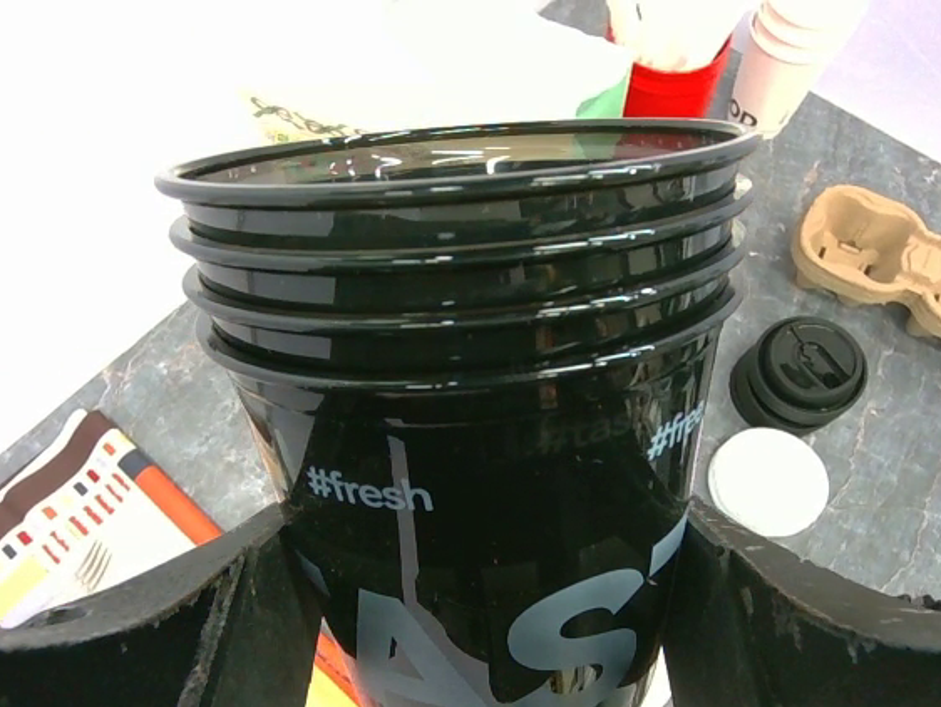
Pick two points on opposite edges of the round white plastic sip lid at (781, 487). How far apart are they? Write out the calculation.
True span ≈ 10.1 cm
Opposite edges: (716, 452), (823, 510)
Span in the image = sqrt((823 - 716)^2 + (510 - 452)^2) = 122 px
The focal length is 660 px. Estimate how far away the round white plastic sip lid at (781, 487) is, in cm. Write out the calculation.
Depth = focal length * true span / span in the image = 660 * 10.1 / 122 = 54.6 cm
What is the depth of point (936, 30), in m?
0.65
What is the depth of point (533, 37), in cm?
37.9
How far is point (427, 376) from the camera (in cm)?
7.2
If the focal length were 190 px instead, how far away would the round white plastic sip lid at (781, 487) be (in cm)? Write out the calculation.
Depth = focal length * true span / span in the image = 190 * 10.1 / 122 = 15.7 cm
